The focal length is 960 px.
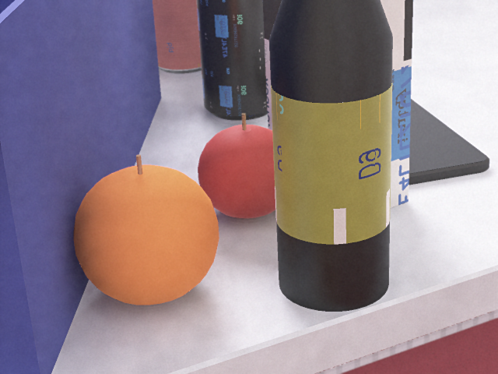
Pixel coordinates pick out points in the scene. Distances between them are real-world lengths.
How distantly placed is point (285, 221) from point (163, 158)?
219mm

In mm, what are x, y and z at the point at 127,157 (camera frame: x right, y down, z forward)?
(-83, -20, 656)

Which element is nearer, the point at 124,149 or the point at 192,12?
the point at 124,149

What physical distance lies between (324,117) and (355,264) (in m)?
0.082

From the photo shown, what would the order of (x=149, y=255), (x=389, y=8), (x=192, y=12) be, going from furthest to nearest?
(x=192, y=12) > (x=389, y=8) > (x=149, y=255)

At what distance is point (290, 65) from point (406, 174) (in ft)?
0.575

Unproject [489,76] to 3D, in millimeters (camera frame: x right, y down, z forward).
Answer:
(205, -94, 816)

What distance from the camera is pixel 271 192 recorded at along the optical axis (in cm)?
57.2

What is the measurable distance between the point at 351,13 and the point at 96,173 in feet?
0.654

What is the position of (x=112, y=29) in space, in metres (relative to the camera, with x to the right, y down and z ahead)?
(-0.088, -0.101, 0.616)

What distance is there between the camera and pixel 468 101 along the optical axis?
2.508ft

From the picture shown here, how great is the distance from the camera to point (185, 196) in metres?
0.486

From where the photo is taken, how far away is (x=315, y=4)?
438 millimetres

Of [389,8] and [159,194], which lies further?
[389,8]

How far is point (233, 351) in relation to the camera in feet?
1.539

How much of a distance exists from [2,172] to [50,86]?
84 mm

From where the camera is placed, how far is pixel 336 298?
494 mm

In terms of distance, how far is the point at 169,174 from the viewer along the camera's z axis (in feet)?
1.630

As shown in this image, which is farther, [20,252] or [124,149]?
[124,149]

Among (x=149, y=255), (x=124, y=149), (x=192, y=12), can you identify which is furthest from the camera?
(x=192, y=12)

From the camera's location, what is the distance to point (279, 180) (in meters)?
0.485

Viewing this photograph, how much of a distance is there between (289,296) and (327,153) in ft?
0.299

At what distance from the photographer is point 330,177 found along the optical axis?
0.464 meters
